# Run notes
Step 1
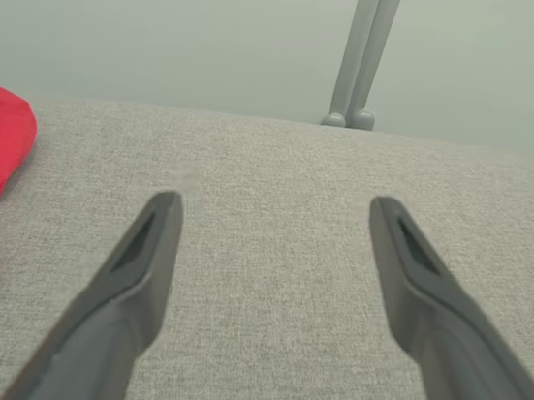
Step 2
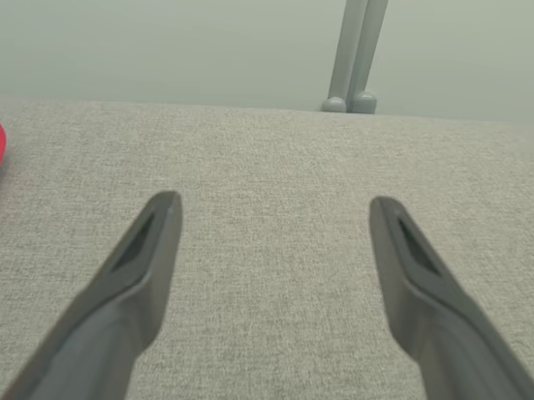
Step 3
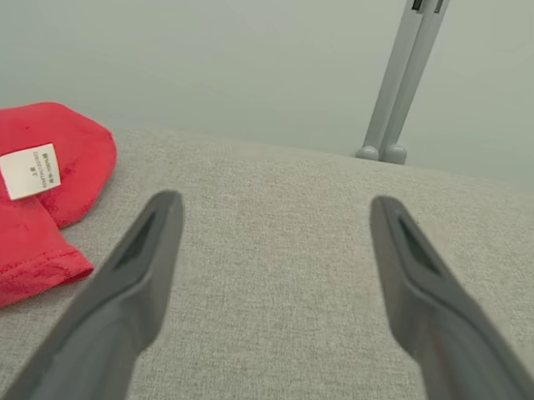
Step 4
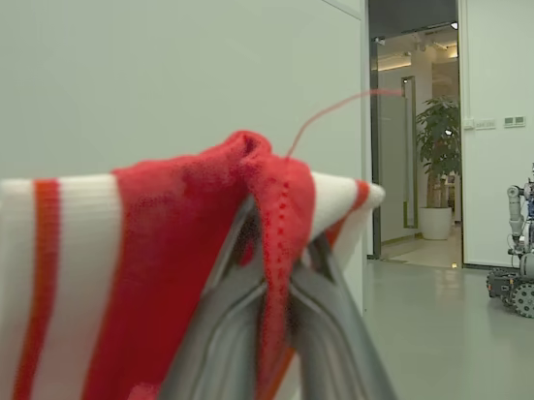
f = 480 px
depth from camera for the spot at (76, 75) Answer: about 0.522 m
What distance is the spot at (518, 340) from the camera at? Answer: about 2.176 m
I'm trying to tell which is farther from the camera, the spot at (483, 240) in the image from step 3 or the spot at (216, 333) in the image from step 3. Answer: the spot at (483, 240) in the image from step 3
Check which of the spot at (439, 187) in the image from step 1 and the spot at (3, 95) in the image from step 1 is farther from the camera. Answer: the spot at (439, 187) in the image from step 1
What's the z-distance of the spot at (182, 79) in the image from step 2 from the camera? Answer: about 0.652 m
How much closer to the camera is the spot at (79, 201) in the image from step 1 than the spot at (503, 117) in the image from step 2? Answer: 0.530 m
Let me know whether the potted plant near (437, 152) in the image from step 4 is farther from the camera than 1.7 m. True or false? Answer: true
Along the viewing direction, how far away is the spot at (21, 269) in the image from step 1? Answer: about 0.219 m
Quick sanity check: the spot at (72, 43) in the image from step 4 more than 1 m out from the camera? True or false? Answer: false
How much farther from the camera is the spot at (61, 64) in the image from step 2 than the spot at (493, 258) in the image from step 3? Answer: 0.271 m
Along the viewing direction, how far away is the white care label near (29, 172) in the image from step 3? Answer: about 0.257 m
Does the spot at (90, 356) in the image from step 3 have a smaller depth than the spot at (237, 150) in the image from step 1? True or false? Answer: true
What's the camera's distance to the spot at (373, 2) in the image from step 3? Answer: about 0.657 m
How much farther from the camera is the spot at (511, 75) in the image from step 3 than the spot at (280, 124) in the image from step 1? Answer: 0.325 m
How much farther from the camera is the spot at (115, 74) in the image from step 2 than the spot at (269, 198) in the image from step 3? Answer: 0.276 m
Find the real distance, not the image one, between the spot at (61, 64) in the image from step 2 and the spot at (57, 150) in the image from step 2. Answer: about 0.385 m
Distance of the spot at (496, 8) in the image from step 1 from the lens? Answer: about 0.687 m
